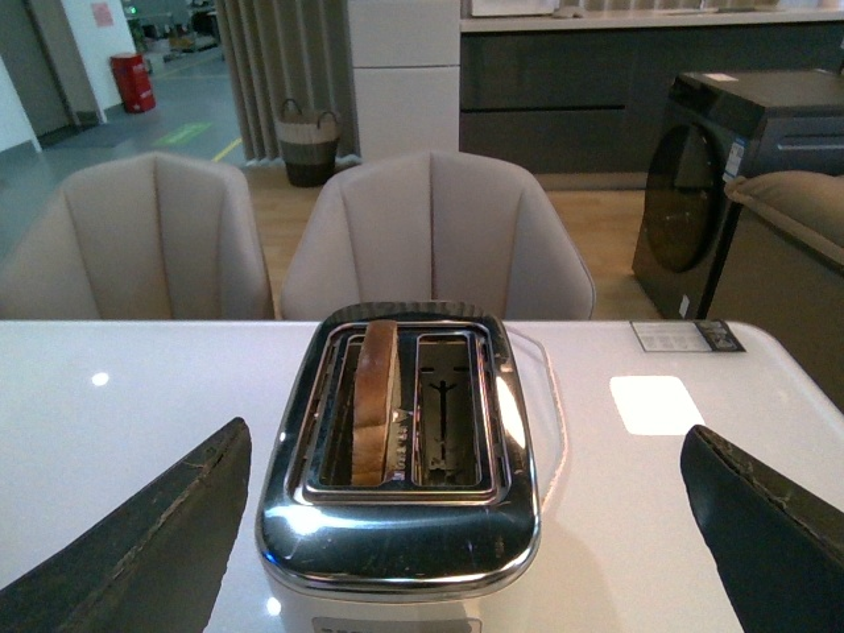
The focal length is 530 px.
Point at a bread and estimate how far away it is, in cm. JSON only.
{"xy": [376, 397], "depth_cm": 29.6}
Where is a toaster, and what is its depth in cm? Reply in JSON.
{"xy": [397, 529], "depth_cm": 26.4}
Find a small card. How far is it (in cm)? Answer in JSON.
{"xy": [686, 336], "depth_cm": 72.2}
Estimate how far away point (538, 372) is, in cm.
66.5
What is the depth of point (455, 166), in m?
0.89
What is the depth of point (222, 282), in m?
0.92
